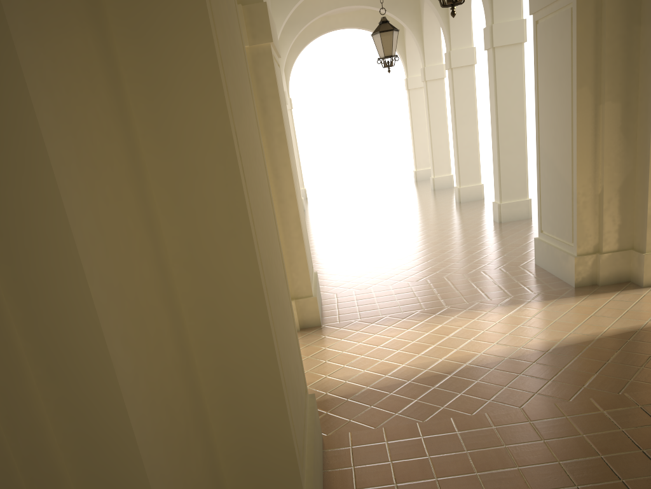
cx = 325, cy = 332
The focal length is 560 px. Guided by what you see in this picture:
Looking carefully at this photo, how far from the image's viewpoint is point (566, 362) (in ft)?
18.1

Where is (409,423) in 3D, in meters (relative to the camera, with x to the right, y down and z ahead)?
(0.74, 0.79, 4.90)

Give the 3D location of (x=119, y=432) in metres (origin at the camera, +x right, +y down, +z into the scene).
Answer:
(-0.79, 0.38, 2.13)

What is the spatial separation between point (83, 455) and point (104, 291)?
25.5 inches

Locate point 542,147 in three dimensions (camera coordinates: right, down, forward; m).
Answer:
(3.17, -2.71, 8.12)

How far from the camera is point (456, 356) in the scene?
19.9ft

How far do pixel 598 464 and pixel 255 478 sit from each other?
2438 mm

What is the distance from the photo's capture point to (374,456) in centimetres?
449

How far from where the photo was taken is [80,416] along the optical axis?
2.10 meters

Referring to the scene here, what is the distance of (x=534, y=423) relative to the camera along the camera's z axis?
4580 mm

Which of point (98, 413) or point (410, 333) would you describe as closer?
point (98, 413)

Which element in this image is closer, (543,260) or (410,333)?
(410,333)

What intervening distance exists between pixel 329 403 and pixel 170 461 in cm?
311

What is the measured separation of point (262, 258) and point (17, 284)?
1.42m

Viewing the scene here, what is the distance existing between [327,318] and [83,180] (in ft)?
19.9

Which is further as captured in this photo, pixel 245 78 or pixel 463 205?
pixel 463 205

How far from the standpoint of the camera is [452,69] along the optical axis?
588 inches

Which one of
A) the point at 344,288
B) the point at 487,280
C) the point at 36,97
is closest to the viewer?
the point at 36,97

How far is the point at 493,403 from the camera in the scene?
4999 mm

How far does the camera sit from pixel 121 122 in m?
2.49

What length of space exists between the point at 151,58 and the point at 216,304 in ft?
3.98

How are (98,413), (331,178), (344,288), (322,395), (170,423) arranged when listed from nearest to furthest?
(98,413)
(170,423)
(322,395)
(344,288)
(331,178)

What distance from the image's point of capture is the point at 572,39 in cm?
676
